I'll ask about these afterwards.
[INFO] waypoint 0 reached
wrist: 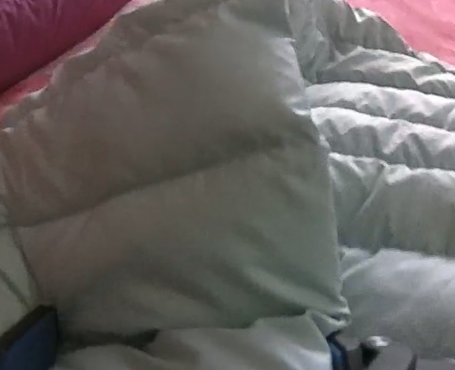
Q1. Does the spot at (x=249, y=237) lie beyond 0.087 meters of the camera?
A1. yes

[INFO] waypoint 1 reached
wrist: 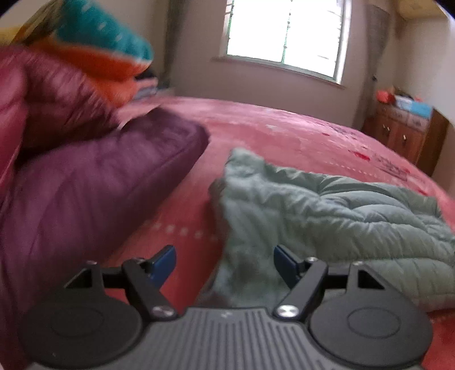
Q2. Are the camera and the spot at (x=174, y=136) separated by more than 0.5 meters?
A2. no

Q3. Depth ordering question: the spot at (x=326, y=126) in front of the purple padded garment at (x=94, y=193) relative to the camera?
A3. no

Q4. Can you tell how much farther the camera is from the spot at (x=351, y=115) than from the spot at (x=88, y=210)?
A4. about 1.762 meters

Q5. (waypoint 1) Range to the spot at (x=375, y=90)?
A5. about 1.636 meters

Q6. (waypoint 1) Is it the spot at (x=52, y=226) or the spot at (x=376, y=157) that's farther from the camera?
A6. the spot at (x=376, y=157)

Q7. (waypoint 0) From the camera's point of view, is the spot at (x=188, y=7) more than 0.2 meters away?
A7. no

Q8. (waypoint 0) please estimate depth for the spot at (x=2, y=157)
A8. about 0.135 meters

